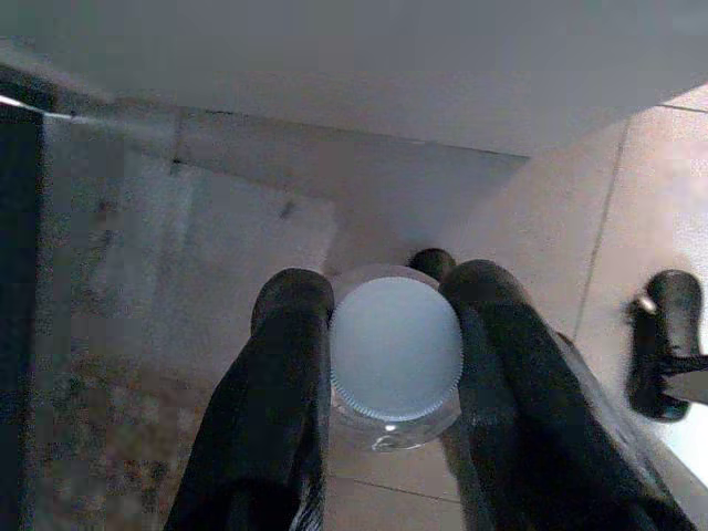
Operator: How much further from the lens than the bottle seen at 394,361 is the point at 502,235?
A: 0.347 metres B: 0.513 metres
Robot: B
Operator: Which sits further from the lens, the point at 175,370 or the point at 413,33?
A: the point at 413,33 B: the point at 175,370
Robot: B
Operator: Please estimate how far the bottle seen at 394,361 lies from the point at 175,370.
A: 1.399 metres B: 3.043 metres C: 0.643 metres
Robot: C
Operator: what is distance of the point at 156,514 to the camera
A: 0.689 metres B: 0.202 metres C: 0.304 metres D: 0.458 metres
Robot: A
